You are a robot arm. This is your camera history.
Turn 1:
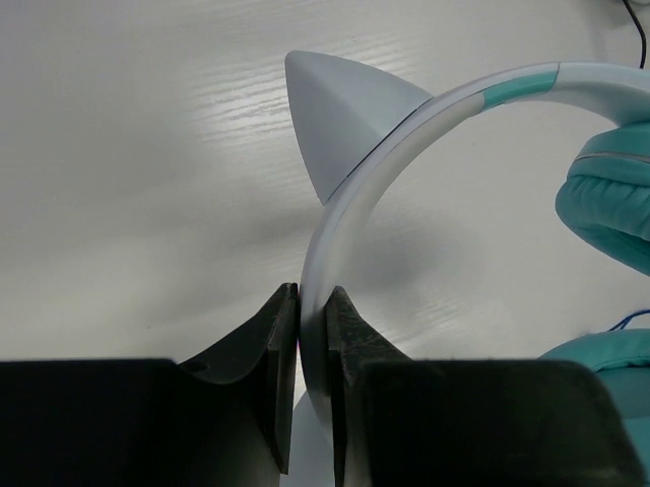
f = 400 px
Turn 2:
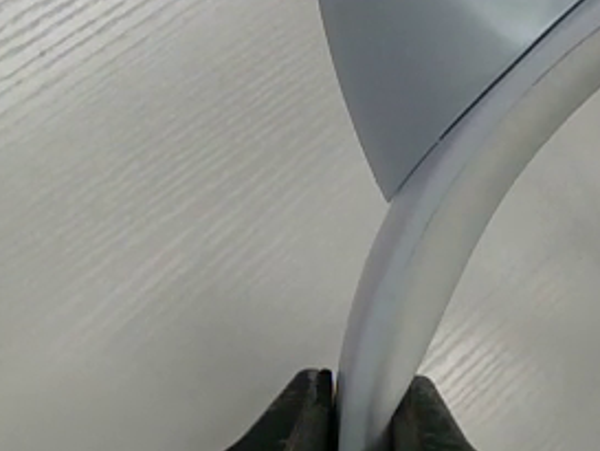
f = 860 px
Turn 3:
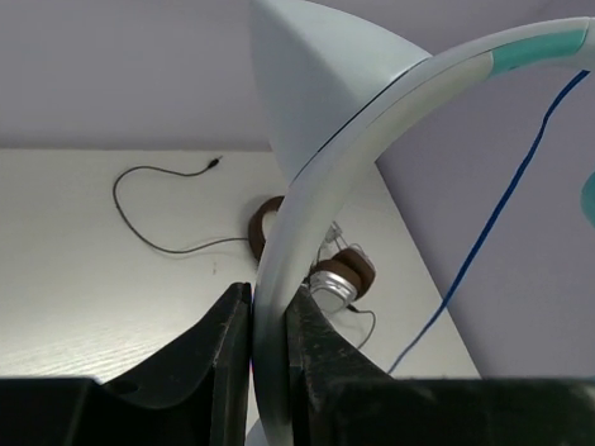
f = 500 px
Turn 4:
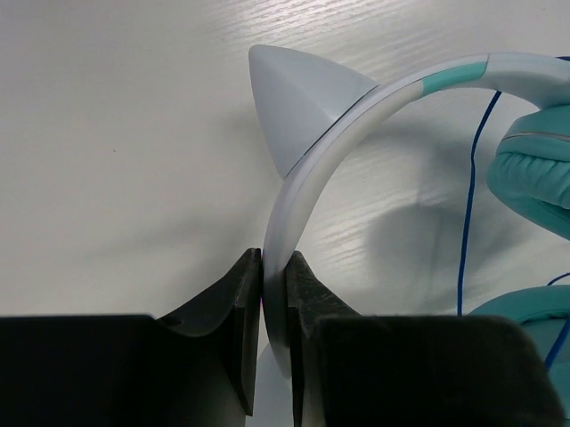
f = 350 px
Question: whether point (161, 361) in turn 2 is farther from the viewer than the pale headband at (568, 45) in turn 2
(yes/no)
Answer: Yes.

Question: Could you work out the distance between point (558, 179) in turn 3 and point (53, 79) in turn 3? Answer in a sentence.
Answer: A straight line from point (558, 179) in turn 3 to point (53, 79) in turn 3 would be 720 millimeters long.

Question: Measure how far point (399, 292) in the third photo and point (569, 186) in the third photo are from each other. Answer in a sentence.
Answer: The direct distance between point (399, 292) in the third photo and point (569, 186) in the third photo works out to 313 millimeters.

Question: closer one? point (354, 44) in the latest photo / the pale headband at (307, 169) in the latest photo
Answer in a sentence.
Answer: Looking at point (354, 44) in the latest photo and the pale headband at (307, 169) in the latest photo, the camera sits closer to the pale headband at (307, 169) in the latest photo.

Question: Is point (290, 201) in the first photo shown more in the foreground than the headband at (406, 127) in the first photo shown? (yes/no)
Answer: No.

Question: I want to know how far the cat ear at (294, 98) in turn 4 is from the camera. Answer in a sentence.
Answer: The cat ear at (294, 98) in turn 4 lies at roughly 120 millimeters from the camera.

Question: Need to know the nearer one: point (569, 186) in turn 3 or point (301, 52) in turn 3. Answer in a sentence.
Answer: Between point (569, 186) in turn 3 and point (301, 52) in turn 3, the lens is nearest to point (301, 52) in turn 3.

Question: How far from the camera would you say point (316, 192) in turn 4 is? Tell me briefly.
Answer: The scene depth at point (316, 192) in turn 4 is 120 millimeters.

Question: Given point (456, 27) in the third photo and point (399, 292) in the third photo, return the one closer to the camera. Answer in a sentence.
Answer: Of point (456, 27) in the third photo and point (399, 292) in the third photo, the shallower in depth is point (456, 27) in the third photo.

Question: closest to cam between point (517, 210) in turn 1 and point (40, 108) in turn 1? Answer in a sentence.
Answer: Of point (517, 210) in turn 1 and point (40, 108) in turn 1, nearest the camera position is point (40, 108) in turn 1.

